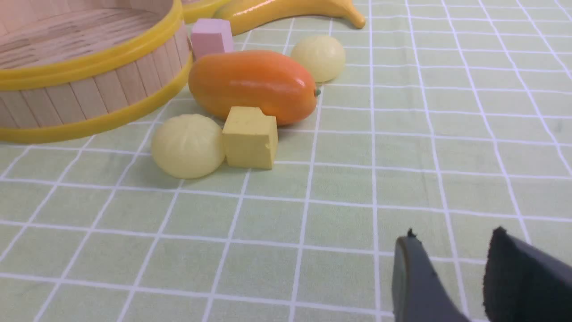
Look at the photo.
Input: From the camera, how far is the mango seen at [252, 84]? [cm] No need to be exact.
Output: 31
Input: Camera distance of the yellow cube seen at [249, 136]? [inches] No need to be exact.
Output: 11
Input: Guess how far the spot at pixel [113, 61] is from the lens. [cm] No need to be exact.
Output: 32
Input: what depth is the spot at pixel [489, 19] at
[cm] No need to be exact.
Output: 48
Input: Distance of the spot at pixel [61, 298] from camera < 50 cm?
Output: Yep
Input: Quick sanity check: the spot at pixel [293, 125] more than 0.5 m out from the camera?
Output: Nope
